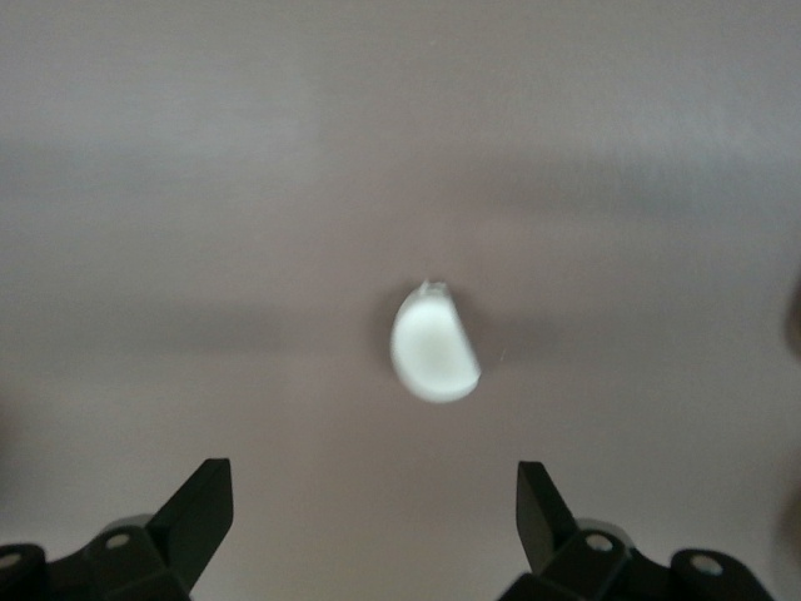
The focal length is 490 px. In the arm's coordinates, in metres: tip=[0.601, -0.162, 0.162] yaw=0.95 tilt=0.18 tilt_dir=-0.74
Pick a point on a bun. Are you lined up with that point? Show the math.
Bun: at (436, 344)
Going straight down, the gripper lands at: (391, 354)
Offset right in the image: about 0.026 m
Offset up in the image: about 0.008 m
Image right, in the arm's axes = (cos(yaw), sin(yaw)) = (cos(0.95), sin(0.95)) = (0.582, 0.813)
Image up, in the arm's axes = (-sin(yaw), cos(yaw)) = (-0.813, 0.582)
Move = offset right * image right + offset up * image up = 0.026 * (0.582, 0.813) + 0.008 * (-0.813, 0.582) = (0.009, 0.026) m
Goal = tip + move = (0.601, -0.162) + (0.009, 0.026) = (0.610, -0.136) m
Distance to move = sqrt(0.009^2 + 0.026^2) = 0.028 m
Lined up (within 0.02 m)? 0.028 >= 0.02, so no
